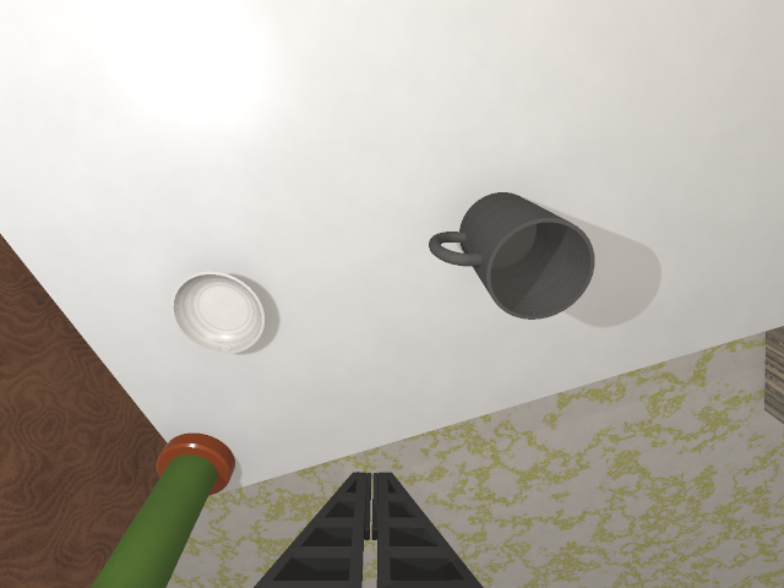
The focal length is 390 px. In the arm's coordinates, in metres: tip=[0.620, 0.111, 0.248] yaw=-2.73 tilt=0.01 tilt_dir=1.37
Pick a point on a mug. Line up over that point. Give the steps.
Mug: at (526, 260)
Going straight down, the gripper lands at: (380, 256)
Error right in the image: about 0.144 m
Error up in the image: about 0.006 m
Image right, in the arm's axes = (cos(yaw), sin(yaw)) = (cos(-2.73), sin(-2.73)) = (-0.916, -0.400)
Image up, in the arm's axes = (-sin(yaw), cos(yaw)) = (0.400, -0.916)
Move = error right * image right + error up * image up = 0.144 * (-0.916, -0.400) + 0.006 * (0.400, -0.916) = (-0.130, -0.063) m
Target = tip + move = (0.620, 0.111) + (-0.130, -0.063) = (0.490, 0.048) m
Distance to move = sqrt((-0.130)^2 + (-0.063)^2) = 0.144 m
Already lined up (within 0.02 m)? 0.144 >= 0.02, so no
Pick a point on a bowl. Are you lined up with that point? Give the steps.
Bowl: at (217, 312)
Going straight down, the gripper lands at: (380, 256)
Error right in the image: about -0.171 m
Error up in the image: about -0.068 m
Image right, in the arm's axes = (cos(yaw), sin(yaw)) = (cos(-2.73), sin(-2.73)) = (-0.916, -0.400)
Image up, in the arm's axes = (-sin(yaw), cos(yaw)) = (0.400, -0.916)
Move = error right * image right + error up * image up = -0.171 * (-0.916, -0.400) + (-0.068) * (0.400, -0.916) = (0.129, 0.131) m
Target = tip + move = (0.620, 0.111) + (0.129, 0.131) = (0.749, 0.242) m
Distance to move = sqrt(0.129^2 + 0.131^2) = 0.184 m
Lined up (within 0.02 m)? 0.184 >= 0.02, so no
